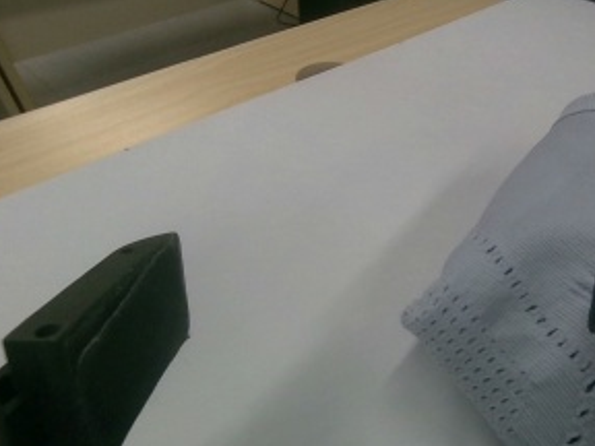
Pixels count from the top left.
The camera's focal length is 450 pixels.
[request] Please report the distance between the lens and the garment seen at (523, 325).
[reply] 108 mm.
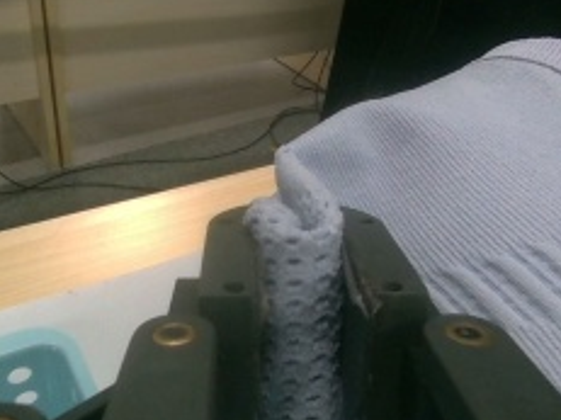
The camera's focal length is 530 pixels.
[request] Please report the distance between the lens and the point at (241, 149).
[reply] 1757 mm.
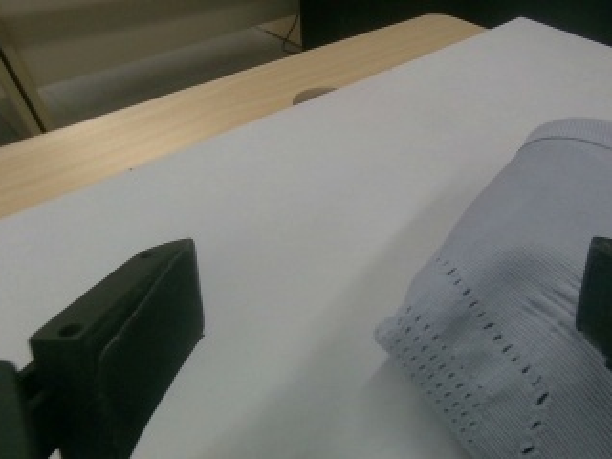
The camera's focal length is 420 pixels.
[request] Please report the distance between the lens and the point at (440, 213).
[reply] 201 mm.
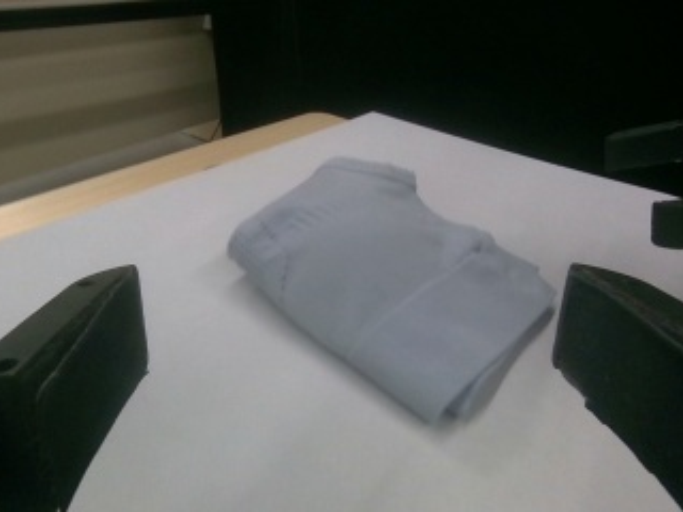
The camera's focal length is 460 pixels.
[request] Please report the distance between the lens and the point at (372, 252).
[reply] 269 mm.
